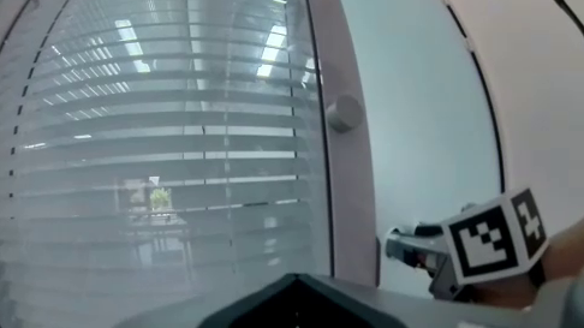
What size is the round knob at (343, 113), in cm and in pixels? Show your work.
Physical size ≈ 3.1 cm
Opposite edges: (333, 103), (357, 127)
Size in pixels = sqrt((357 - 333)^2 + (127 - 103)^2) = 34 px
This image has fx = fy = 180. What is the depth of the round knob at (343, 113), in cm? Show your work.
Depth = focal length * physical size / size in pixels = 180 * 3.1 / 34 = 16.4 cm
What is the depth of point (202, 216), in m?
0.126
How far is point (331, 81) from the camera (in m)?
0.163
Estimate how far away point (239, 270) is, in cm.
13.4
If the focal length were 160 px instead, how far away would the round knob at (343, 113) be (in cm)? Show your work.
Depth = focal length * physical size / size in pixels = 160 * 3.1 / 34 = 14.6 cm
